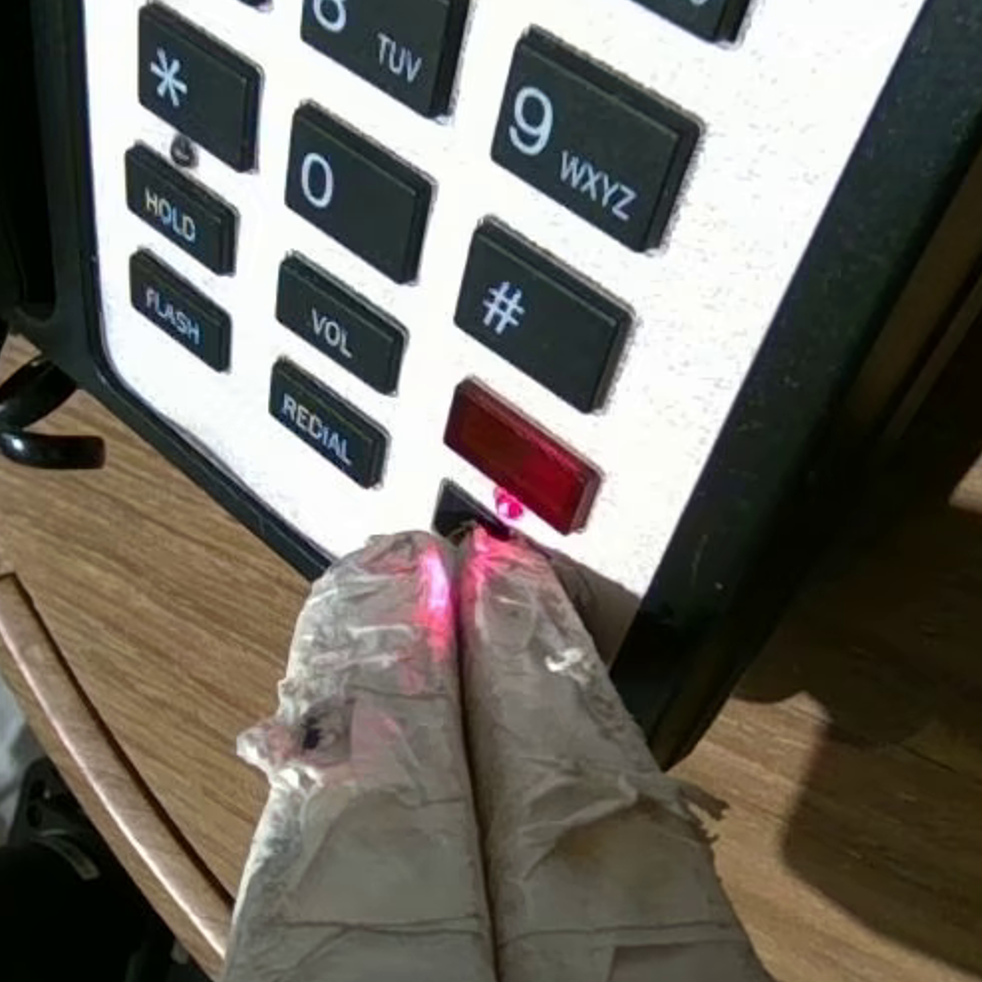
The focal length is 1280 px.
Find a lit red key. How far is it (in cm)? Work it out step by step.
Location: (521, 456)
Edges: (452, 408), (588, 508)
Size in the image = √((588 - 452)² + (508 - 408)²) = 169 px
True size ≈ 1.4 cm
Depth = focal length · true size / size in the image = 1280 · 1.4 / 169 = 10.6 cm
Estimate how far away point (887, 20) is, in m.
0.066
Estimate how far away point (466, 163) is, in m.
0.090
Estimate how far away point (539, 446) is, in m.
0.102
